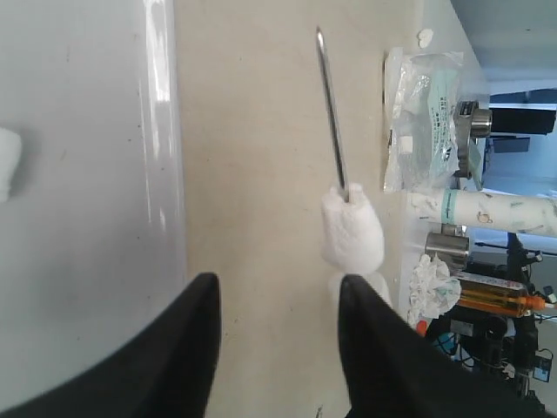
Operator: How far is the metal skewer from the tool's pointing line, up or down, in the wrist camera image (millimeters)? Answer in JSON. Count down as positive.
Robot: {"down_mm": -53}
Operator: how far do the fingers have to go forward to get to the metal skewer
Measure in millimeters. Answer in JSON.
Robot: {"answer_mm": 319}
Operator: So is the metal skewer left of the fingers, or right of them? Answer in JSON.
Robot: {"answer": "right"}
